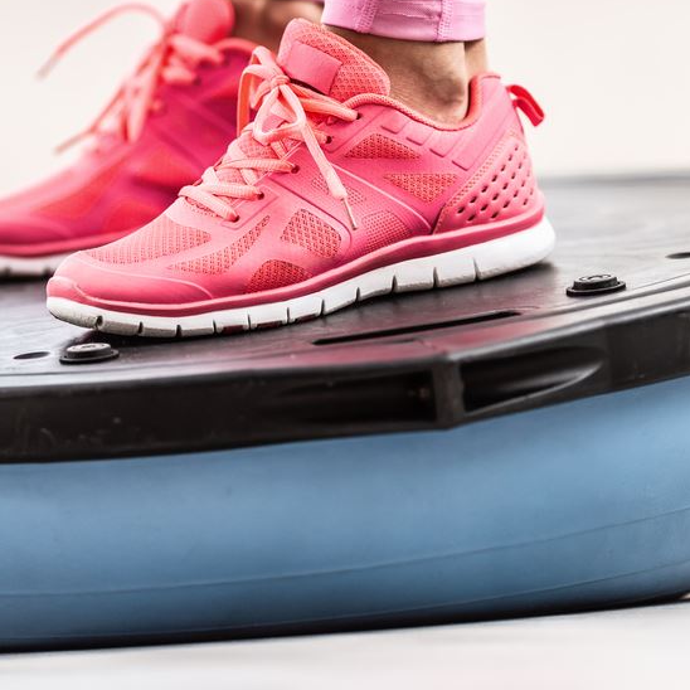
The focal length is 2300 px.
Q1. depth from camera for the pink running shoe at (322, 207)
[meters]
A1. 1.158 m

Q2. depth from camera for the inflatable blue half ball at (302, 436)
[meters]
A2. 1.041 m

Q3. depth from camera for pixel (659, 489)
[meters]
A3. 1.126 m

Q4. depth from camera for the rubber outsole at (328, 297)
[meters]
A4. 1.161 m

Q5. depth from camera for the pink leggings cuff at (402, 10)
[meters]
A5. 1.181 m

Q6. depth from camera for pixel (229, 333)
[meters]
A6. 1.138 m

